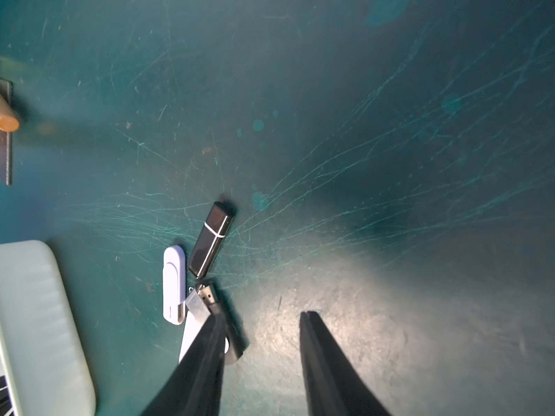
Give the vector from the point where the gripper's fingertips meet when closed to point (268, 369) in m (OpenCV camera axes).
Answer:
(0.001, 0.057, 0.069)

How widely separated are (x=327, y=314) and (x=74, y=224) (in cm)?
29.6

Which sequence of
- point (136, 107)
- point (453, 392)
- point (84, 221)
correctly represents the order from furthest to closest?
point (84, 221)
point (136, 107)
point (453, 392)

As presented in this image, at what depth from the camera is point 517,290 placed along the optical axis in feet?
0.368

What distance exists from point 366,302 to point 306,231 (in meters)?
0.049

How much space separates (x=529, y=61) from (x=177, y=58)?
0.202 meters

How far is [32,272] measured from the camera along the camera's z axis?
0.808 ft

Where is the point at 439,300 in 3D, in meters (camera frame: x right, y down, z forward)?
(0.078, 0.042, 0.123)

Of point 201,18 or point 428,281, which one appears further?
point 201,18

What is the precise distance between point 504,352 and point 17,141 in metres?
0.539

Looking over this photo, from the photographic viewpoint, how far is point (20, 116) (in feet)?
0.966

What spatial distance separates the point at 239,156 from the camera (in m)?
0.159

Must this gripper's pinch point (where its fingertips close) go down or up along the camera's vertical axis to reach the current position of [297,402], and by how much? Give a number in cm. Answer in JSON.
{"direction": "down", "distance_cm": 7.1}

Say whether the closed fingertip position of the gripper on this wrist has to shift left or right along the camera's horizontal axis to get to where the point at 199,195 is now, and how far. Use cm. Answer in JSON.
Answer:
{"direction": "left", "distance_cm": 5.3}

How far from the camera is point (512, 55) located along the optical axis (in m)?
0.104

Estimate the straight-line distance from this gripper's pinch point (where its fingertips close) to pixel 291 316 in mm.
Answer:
63

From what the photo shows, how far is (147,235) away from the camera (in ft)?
0.674

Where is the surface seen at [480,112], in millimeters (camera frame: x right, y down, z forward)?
(88, -39, 110)

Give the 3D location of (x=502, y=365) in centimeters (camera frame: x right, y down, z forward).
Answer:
(9.9, 6.5, 11.7)

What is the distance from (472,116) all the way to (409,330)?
0.101 m

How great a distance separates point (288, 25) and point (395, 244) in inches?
5.21

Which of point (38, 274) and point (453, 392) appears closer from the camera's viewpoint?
point (453, 392)

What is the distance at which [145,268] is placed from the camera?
8.29 inches

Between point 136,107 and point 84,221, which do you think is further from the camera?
point 84,221

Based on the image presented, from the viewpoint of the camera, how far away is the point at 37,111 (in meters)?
0.272

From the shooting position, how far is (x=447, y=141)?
0.379ft

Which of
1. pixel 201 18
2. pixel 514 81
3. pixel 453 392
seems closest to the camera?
pixel 514 81
